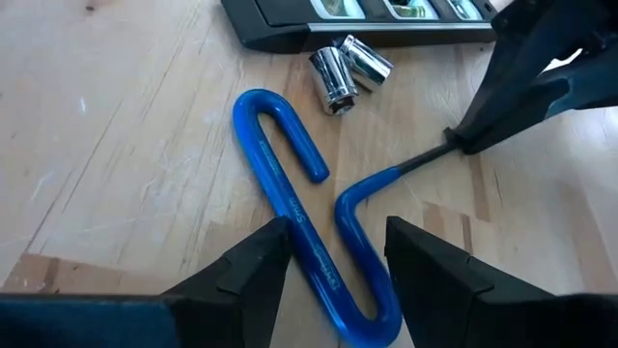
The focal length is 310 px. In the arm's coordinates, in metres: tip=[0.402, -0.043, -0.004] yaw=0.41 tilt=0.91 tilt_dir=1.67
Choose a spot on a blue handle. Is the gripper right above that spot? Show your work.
Blue handle: pixel (365, 333)
Spot straight below the gripper: (329, 238)
Gap right in the image ~ 0.010 m
Gap up in the image ~ -0.032 m
Image right, in the arm's axes = (cos(yaw), sin(yaw)) = (cos(0.41), sin(0.41)) = (0.917, 0.399)
Image up, in the arm's axes = (-sin(yaw), cos(yaw)) = (-0.399, 0.917)
Move = gap right * image right + gap up * image up = 0.010 * (0.917, 0.399) + (-0.032) * (-0.399, 0.917) = (0.022, -0.025) m
Goal = tip + move = (0.402, -0.043) + (0.022, -0.025) = (0.424, -0.068) m
Distance to move = sqrt(0.022**2 + (-0.025)**2) = 0.033 m
Lined up (within 0.02 m)? 0.033 >= 0.02, so no
